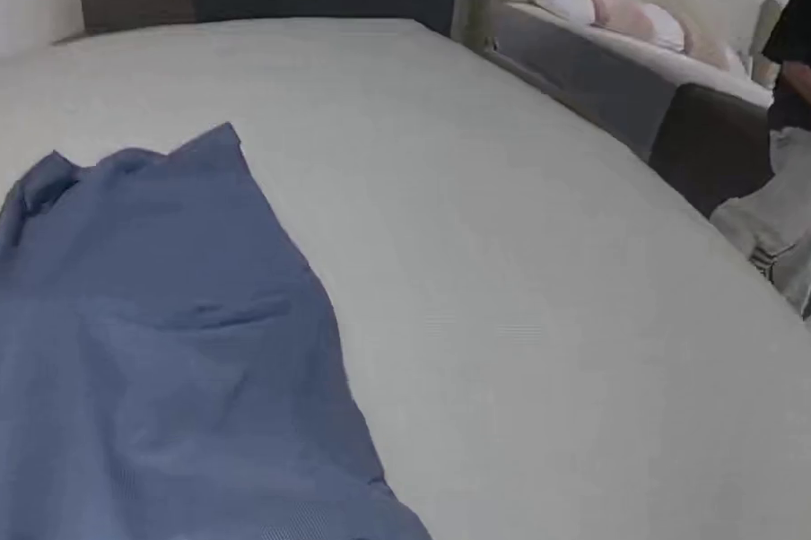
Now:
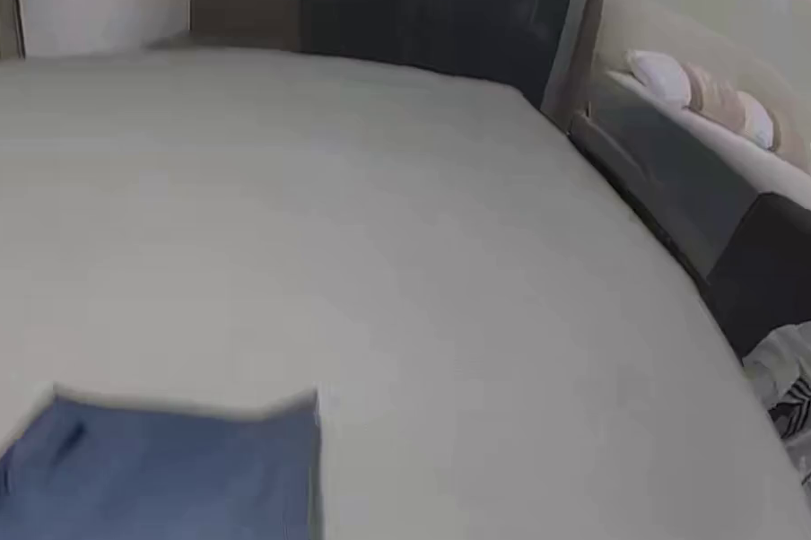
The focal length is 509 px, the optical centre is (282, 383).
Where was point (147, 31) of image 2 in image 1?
[43, 33]
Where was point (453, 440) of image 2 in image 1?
[405, 291]
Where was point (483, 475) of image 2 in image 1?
[448, 319]
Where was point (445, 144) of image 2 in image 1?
[349, 63]
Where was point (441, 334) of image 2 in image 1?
[371, 202]
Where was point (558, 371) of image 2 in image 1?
[506, 221]
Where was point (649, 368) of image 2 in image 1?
[602, 213]
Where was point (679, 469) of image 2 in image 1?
[662, 298]
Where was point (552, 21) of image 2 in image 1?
out of view
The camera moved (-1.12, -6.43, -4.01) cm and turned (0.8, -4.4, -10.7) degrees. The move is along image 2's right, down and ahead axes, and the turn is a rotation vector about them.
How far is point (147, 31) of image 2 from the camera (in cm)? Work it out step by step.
Same point in image 1: (43, 33)
Lens distortion: too large to triangulate
Estimated depth ≈ 204.1 cm
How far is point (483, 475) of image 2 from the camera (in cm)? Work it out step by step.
Same point in image 1: (448, 319)
Lens distortion: too large to triangulate
Estimated depth ≈ 27.8 cm
